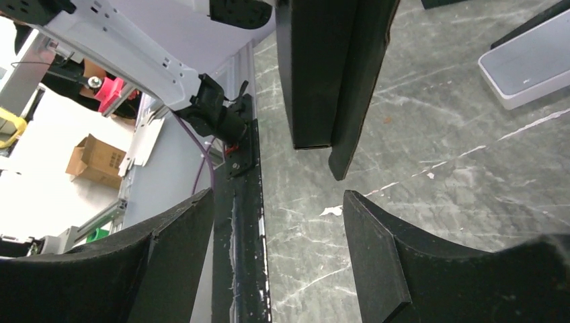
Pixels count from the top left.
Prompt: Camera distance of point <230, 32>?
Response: roughly 73.0 centimetres

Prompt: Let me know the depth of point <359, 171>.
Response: roughly 40.0 centimetres

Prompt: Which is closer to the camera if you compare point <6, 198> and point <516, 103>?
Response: point <516, 103>

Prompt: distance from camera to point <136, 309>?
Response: roughly 7.3 centimetres

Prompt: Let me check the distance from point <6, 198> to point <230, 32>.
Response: roughly 261.7 centimetres

